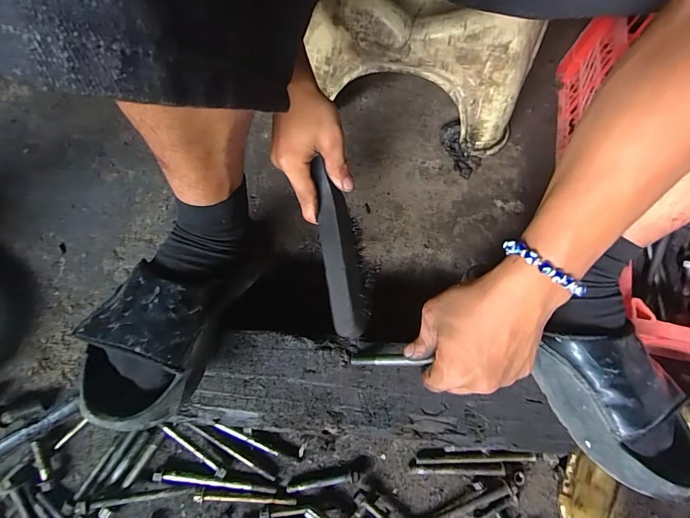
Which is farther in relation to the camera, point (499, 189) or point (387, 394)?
point (499, 189)

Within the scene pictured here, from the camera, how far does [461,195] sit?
0.54 m

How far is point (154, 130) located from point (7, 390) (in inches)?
16.89

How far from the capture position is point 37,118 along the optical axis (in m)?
0.54

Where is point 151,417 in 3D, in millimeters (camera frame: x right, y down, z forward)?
(-156, 128, 305)

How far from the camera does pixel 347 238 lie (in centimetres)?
38.4

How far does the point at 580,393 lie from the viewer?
31.1cm

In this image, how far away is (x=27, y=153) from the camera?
53.3 centimetres

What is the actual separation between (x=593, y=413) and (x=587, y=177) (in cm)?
19.3

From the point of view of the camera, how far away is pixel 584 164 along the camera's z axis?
0.795 ft

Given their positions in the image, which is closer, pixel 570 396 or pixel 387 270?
pixel 570 396

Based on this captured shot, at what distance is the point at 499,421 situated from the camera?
1.217 feet

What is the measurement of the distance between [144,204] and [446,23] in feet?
1.45

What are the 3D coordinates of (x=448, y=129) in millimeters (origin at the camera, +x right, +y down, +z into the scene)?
(150, -189, 547)

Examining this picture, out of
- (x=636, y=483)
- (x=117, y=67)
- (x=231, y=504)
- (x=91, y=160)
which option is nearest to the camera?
(x=117, y=67)

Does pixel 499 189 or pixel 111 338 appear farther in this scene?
pixel 499 189

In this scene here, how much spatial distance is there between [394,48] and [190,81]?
0.39m

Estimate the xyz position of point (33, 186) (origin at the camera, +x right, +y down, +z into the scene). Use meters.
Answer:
(-0.432, -0.101, 0.522)

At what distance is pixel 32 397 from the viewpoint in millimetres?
442

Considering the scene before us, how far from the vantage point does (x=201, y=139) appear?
255 millimetres

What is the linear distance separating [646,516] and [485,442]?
16.6cm

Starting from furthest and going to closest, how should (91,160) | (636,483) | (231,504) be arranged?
(91,160)
(231,504)
(636,483)

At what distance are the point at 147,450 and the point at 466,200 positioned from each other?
0.52m
